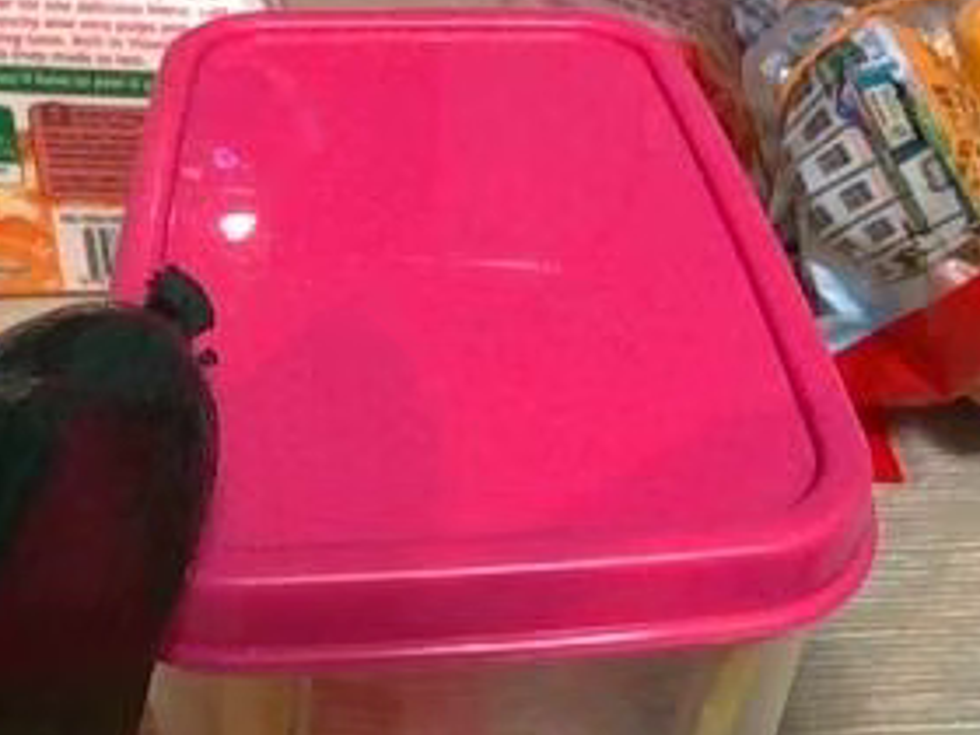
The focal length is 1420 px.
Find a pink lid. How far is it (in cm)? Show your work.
Location: (530, 404)
Edges: (214, 346), (805, 313)
Size in the image = √((805 − 214)² + (346 − 313)²) = 592 px
Physical size ≈ 5.4 cm
Depth = focal length × physical size ÷ size in the image = 1420 × 5.4 ÷ 592 = 13.0 cm
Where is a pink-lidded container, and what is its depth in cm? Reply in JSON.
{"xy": [540, 519], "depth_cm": 11.0}
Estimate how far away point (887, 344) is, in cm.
19.9
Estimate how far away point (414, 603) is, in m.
0.105
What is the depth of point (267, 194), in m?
0.145
